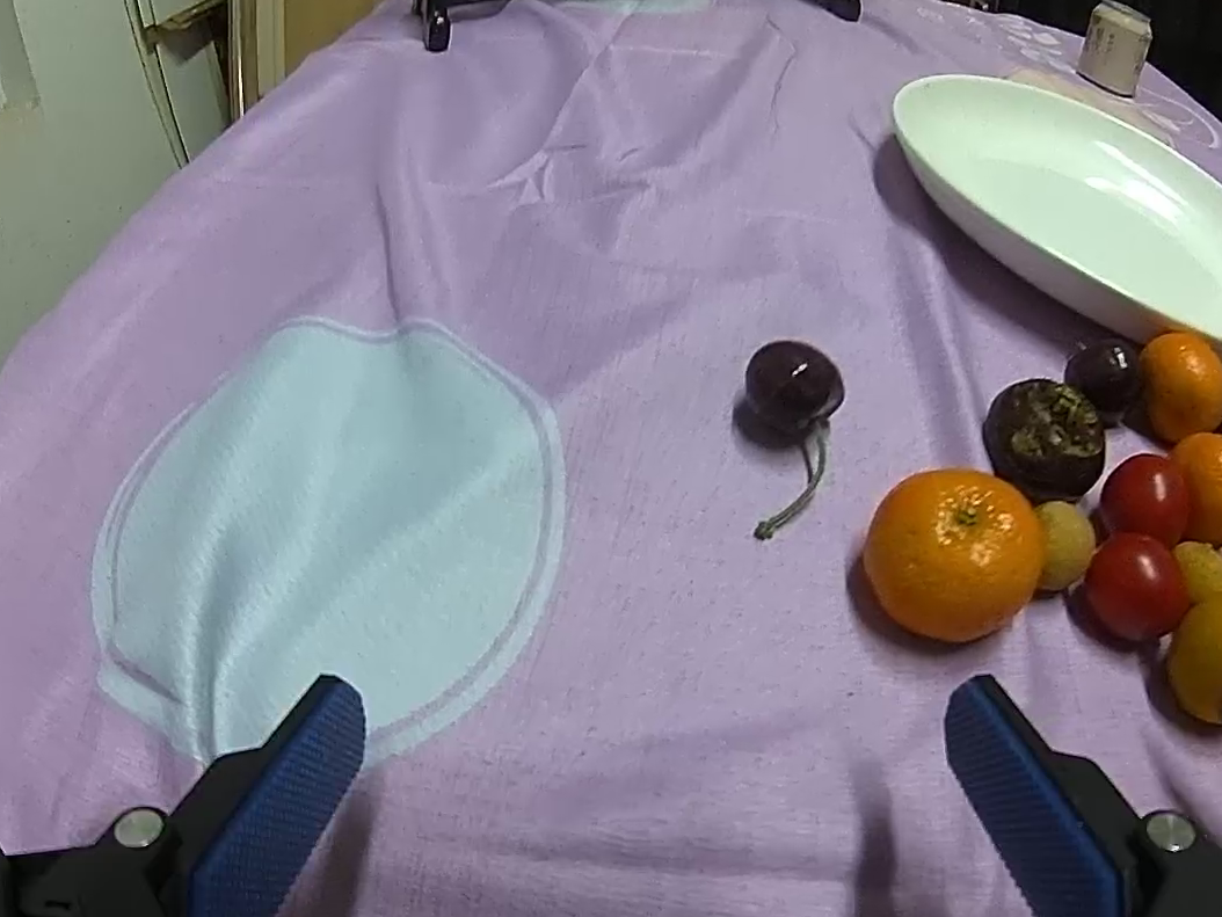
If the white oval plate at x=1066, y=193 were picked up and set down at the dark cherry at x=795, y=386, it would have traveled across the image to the left.
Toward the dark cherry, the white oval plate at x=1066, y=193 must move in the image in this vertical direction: down.
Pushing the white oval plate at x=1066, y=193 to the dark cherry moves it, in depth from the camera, closer
